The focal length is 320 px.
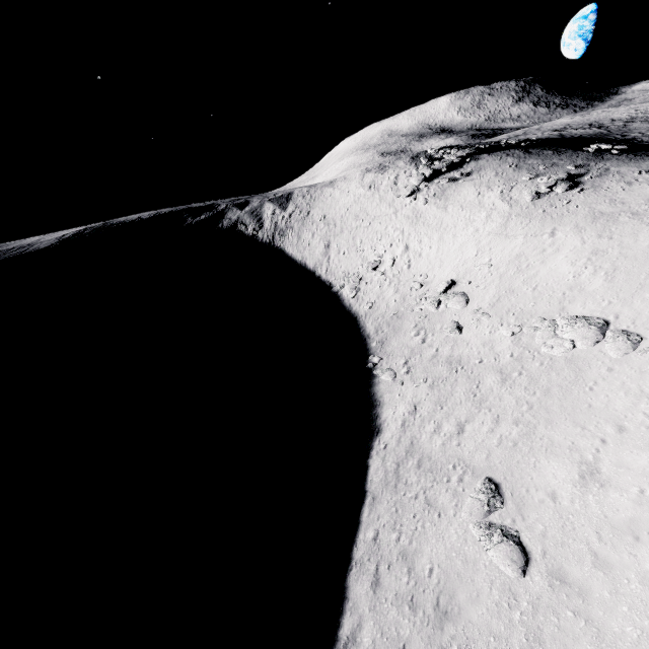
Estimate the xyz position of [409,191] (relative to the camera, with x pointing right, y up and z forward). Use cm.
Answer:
(954, 1502, 3656)

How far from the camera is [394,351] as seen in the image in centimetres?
2328

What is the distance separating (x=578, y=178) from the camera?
2777 centimetres

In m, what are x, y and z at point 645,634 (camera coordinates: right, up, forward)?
(6.63, -6.40, 6.70)

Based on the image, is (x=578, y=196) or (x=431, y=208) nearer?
(x=578, y=196)

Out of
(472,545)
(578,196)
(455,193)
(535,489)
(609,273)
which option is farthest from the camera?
(455,193)

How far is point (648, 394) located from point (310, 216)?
1493 inches

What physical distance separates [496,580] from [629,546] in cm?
339

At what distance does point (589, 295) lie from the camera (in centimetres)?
1766

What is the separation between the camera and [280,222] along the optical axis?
44438mm

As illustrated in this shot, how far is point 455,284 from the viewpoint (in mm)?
25844

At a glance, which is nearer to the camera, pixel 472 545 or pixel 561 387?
pixel 472 545

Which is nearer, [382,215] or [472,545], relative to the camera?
[472,545]

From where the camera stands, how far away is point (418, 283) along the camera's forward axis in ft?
92.8

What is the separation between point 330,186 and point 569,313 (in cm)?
3630

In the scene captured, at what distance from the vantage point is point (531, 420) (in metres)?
13.3

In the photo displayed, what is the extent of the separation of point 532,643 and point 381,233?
33.0 meters

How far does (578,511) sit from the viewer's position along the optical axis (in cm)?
955

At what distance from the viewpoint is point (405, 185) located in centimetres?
3806

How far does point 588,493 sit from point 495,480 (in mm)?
2679

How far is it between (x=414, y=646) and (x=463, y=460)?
6.52m

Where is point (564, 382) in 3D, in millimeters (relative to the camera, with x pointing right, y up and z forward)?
(10364, -2520, 14023)

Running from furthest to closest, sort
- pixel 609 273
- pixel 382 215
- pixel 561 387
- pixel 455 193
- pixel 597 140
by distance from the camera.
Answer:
1. pixel 597 140
2. pixel 382 215
3. pixel 455 193
4. pixel 609 273
5. pixel 561 387
